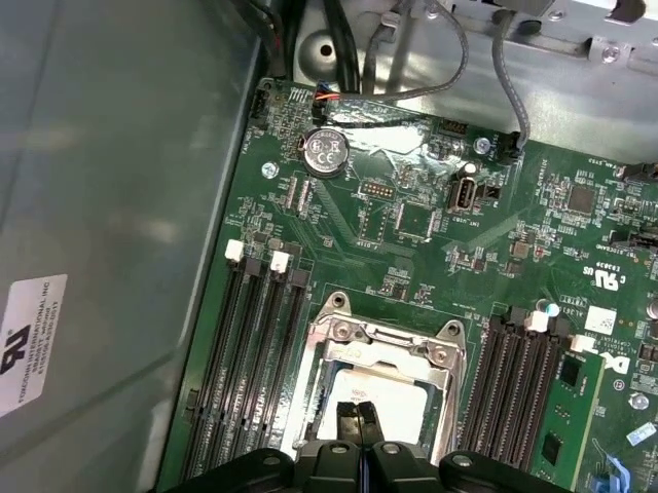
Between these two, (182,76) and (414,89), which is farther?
(414,89)

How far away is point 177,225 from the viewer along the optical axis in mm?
151

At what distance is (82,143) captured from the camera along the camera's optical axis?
0.088 m

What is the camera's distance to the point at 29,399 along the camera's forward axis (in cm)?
9.1

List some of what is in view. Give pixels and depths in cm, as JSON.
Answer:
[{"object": "case wall", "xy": [114, 205], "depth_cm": 10.7}, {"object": "cpu cover", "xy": [382, 348], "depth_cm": 18.5}]

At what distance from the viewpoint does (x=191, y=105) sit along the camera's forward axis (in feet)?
0.452

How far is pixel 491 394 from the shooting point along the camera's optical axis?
18.8cm

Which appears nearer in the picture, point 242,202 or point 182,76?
point 182,76

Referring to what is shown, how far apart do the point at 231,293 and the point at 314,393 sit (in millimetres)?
61

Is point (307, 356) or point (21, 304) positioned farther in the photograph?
point (307, 356)

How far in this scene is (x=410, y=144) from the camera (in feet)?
0.631

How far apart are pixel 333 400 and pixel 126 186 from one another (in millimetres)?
124

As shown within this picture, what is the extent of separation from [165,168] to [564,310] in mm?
183

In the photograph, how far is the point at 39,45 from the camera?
0.071 metres

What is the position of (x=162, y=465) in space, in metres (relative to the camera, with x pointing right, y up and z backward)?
(-0.079, -0.102, -0.192)

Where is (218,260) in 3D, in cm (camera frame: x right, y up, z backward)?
(-5.2, -0.4, -19.2)

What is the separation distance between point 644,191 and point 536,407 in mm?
114

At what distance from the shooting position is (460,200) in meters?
0.181
